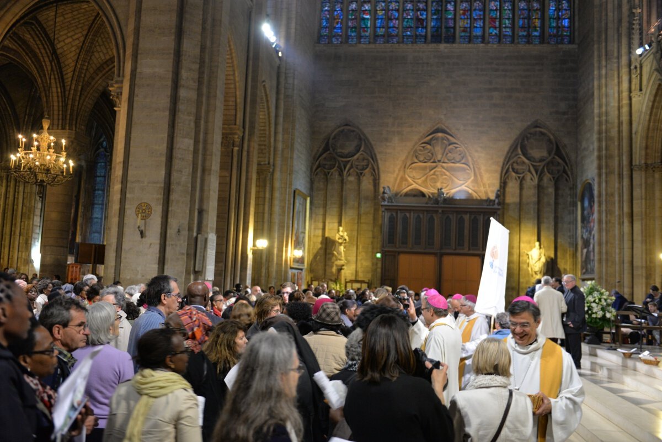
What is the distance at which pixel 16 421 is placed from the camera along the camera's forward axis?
72.4 inches

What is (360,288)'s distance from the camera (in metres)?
24.6

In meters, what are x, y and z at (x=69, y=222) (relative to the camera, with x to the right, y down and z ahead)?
(-7.39, 0.03, 17.92)

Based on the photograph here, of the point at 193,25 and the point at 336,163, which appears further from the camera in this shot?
the point at 336,163

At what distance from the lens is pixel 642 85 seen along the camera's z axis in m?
20.3

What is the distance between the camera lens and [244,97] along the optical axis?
57.7 ft

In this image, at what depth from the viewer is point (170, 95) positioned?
12805mm

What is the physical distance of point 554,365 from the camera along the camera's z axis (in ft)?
12.5

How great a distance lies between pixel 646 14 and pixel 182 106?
624 inches

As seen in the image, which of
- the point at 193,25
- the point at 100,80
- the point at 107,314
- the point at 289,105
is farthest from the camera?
the point at 289,105

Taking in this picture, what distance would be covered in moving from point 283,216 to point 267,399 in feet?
65.0

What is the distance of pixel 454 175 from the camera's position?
2636 cm

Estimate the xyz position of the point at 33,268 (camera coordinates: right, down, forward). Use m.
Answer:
(-10.90, 1.74, 23.25)

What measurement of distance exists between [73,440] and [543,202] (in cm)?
2527

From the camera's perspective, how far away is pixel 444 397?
5.07 meters

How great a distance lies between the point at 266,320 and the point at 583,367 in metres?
9.15

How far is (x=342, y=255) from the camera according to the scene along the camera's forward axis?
2564 cm

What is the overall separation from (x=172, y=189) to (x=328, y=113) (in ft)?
49.5

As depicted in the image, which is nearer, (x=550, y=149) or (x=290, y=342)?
(x=290, y=342)

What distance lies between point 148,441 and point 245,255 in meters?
14.6

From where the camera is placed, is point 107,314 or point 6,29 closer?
point 107,314

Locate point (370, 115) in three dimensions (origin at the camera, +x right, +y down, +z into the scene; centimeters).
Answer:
(169, -445, 2677)

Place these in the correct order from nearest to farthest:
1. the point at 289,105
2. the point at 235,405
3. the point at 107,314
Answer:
the point at 235,405 → the point at 107,314 → the point at 289,105
